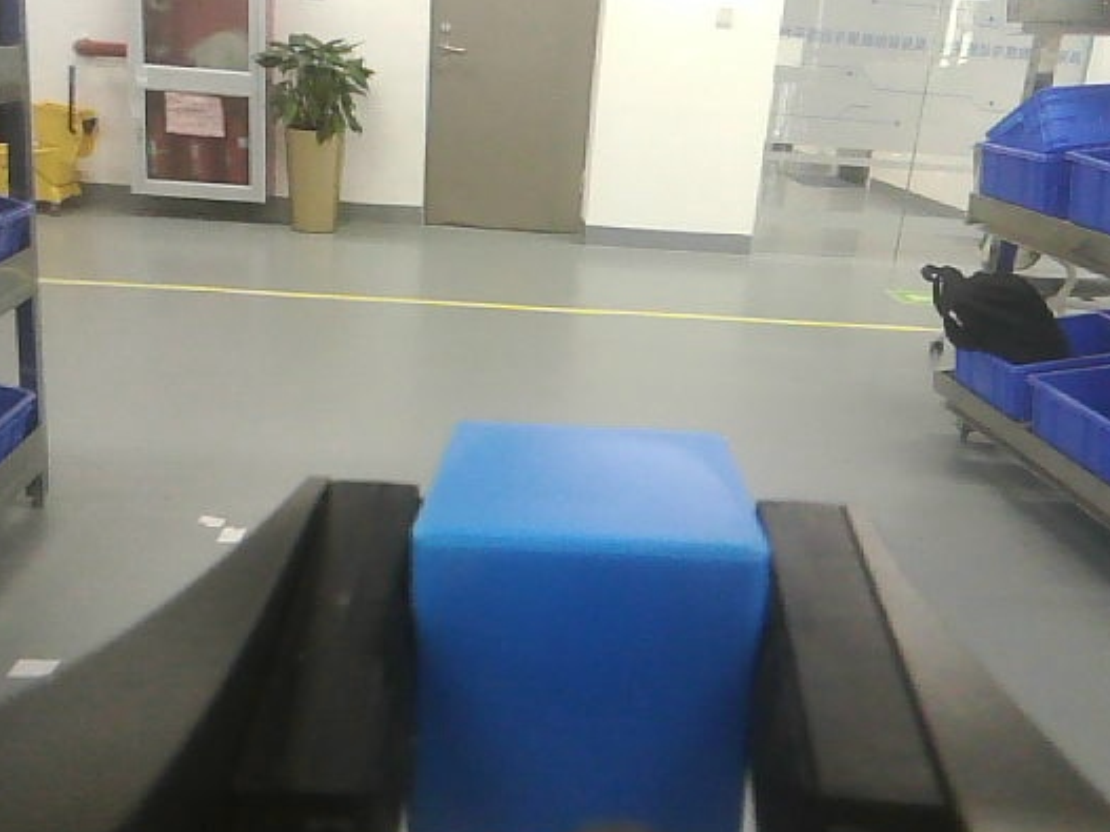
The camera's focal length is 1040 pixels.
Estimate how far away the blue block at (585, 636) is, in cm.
9.8
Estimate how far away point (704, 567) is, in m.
0.095
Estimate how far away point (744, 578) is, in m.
0.096
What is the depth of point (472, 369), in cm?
331.7
